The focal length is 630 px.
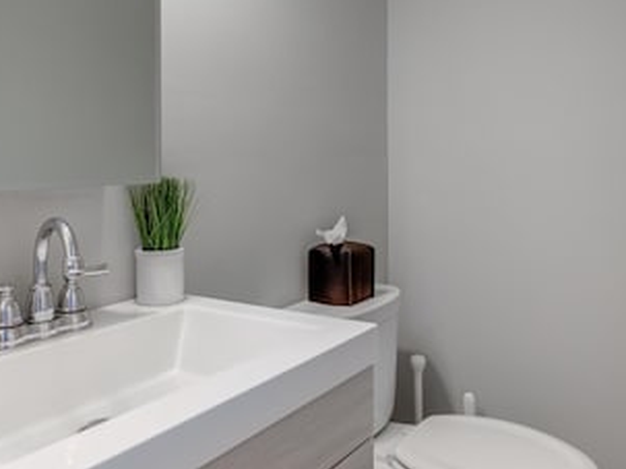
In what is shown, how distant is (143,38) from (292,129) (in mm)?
531

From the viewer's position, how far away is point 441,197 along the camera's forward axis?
2062 mm

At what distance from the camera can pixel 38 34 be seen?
111 centimetres

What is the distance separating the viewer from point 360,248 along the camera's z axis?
1.72 meters

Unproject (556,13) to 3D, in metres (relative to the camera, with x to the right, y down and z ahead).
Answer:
(0.74, -0.66, 1.77)

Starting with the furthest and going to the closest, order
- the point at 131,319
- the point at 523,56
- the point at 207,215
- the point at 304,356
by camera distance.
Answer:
the point at 523,56
the point at 207,215
the point at 131,319
the point at 304,356

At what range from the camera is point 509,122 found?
1.90 metres

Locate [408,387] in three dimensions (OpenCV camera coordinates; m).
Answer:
(0.33, 0.51, 2.19)

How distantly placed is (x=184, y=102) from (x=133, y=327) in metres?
0.50

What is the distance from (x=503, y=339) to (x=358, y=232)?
22.4 inches

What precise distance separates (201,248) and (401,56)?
105 cm

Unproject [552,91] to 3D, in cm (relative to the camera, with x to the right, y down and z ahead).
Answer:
(73, -43, 181)

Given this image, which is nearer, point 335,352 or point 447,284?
point 335,352

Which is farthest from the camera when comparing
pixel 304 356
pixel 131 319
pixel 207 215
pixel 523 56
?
pixel 523 56

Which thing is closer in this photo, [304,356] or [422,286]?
[304,356]

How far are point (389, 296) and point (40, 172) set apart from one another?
39.3 inches

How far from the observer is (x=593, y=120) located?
175cm

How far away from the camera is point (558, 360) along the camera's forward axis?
1.90m

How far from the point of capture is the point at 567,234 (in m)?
1.84

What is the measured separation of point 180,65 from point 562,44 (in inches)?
44.6

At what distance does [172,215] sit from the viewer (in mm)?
1320

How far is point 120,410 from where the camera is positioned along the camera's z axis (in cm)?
112
